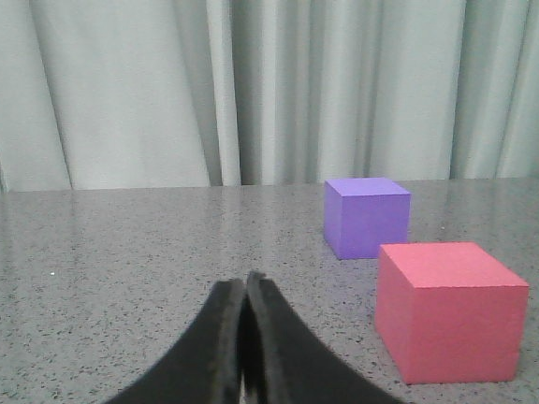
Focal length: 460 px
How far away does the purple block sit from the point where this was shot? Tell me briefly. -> Around 39.7 cm.
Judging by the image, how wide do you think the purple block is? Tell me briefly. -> roughly 8.0 cm
